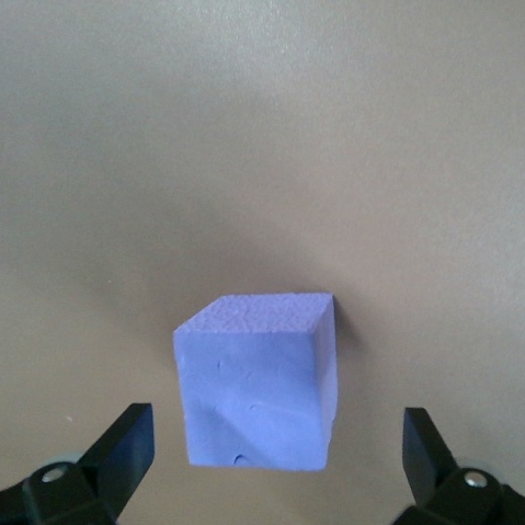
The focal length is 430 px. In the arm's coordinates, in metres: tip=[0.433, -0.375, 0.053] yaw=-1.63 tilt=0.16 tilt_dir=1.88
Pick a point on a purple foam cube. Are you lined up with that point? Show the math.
Purple foam cube: pixel (260, 384)
Going straight down, the gripper lands at: (279, 428)
Error right in the picture ≈ -0.006 m
Error up in the picture ≈ 0.020 m
Picture right, in the arm's axes = (cos(yaw), sin(yaw)) = (cos(-1.63), sin(-1.63)) = (-0.059, -0.998)
Picture up, in the arm's axes = (-sin(yaw), cos(yaw)) = (0.998, -0.059)
Move = error right × picture right + error up × picture up = -0.006 × (-0.059, -0.998) + 0.020 × (0.998, -0.059) = (0.020, 0.005) m
Target = tip + move = (0.433, -0.375) + (0.020, 0.005) = (0.453, -0.370) m
Length of the move = √(0.020² + 0.005²) = 0.021 m
Lined up (within 0.02 m)? 0.021 ≥ 0.02, so no
